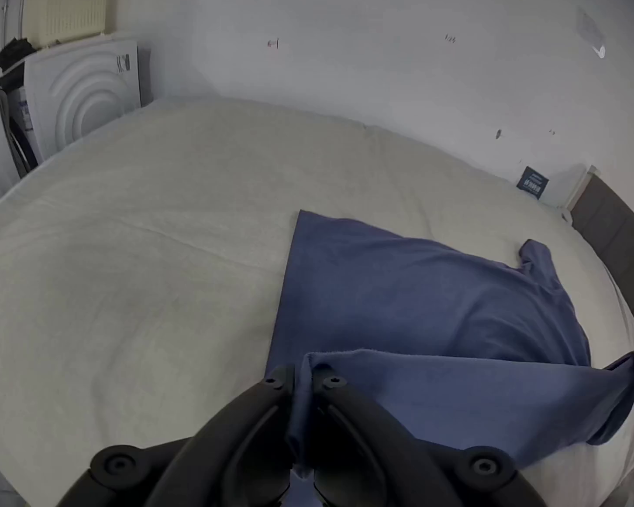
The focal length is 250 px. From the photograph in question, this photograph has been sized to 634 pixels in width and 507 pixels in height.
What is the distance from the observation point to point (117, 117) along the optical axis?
70.8cm

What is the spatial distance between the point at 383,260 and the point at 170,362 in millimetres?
277

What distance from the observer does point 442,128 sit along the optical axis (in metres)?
0.86

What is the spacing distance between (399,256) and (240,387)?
0.26 m

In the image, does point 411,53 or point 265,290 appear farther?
point 411,53

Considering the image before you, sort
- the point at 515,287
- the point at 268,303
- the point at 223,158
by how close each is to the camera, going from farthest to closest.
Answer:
1. the point at 223,158
2. the point at 515,287
3. the point at 268,303

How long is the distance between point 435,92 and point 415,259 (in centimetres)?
83.1

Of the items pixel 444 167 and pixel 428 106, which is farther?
pixel 428 106

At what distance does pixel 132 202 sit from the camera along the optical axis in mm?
311

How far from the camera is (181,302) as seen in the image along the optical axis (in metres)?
0.23

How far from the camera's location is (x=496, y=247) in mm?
436

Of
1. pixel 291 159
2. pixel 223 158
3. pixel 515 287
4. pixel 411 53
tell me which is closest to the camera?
pixel 515 287

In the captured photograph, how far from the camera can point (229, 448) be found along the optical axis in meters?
0.05

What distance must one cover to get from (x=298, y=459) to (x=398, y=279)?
0.26 meters

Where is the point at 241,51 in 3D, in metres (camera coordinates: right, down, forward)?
(-0.287, -0.823, 0.758)

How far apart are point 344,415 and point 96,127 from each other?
114.9cm

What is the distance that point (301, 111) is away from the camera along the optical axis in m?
0.82

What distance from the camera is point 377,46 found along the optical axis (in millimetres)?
697

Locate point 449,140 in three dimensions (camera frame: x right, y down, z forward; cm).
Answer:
(55.8, -46.9, 88.6)

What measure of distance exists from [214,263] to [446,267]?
1.044 feet

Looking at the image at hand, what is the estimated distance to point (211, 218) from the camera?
1.044 feet

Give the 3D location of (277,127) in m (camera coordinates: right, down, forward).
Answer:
(-0.105, -0.348, 0.625)

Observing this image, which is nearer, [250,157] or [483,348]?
[483,348]
